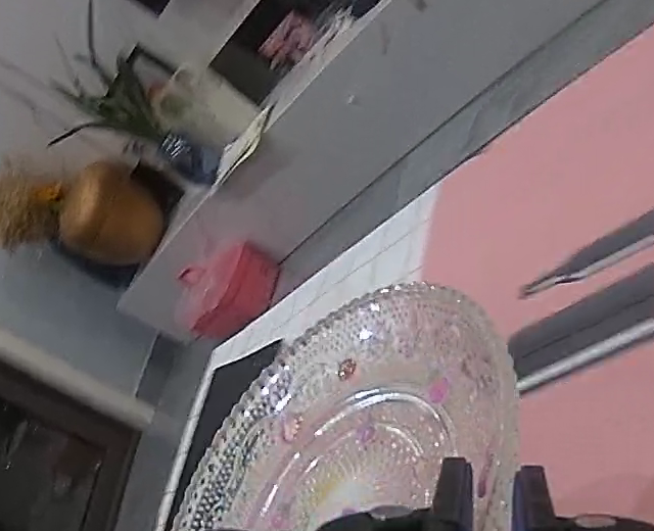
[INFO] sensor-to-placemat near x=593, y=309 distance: 36 centimetres
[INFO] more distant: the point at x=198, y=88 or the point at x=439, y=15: The point at x=198, y=88
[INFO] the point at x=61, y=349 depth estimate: 259 centimetres
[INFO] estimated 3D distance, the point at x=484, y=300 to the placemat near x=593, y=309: 10 centimetres
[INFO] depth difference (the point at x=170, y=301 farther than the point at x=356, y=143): 67 centimetres
